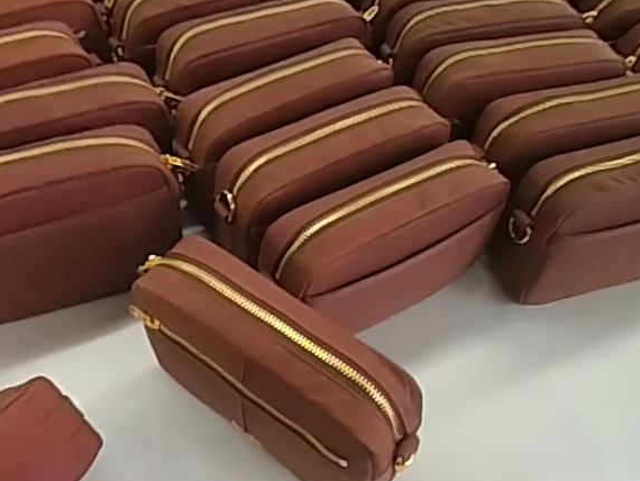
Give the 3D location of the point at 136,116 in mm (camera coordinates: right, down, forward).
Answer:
(-138, -93, 497)

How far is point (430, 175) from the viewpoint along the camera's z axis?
17.62 inches

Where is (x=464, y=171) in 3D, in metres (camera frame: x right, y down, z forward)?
(0.099, -0.047, 0.452)

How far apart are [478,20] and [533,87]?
8.4cm

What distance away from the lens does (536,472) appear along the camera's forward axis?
0.463 meters

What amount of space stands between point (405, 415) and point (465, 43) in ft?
1.101

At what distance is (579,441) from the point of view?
475 millimetres

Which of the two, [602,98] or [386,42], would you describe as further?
[386,42]

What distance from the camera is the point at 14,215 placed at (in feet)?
1.422

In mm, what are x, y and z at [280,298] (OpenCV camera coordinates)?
(-24, 34, 385)

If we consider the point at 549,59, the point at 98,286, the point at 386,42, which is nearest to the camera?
the point at 98,286

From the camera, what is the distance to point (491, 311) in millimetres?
536

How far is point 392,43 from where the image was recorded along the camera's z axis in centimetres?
59.8

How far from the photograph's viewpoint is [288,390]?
0.360 m

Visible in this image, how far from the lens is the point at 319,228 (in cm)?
42.1

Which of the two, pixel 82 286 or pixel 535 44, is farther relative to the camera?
pixel 535 44

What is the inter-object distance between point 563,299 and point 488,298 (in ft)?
0.195

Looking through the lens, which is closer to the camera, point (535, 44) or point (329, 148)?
point (329, 148)

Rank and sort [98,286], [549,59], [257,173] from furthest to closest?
[549,59]
[98,286]
[257,173]

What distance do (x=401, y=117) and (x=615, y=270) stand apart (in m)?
0.214

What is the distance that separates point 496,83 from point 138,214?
0.299 metres

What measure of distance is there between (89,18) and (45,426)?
38.4 centimetres

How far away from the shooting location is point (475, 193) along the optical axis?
1.492ft
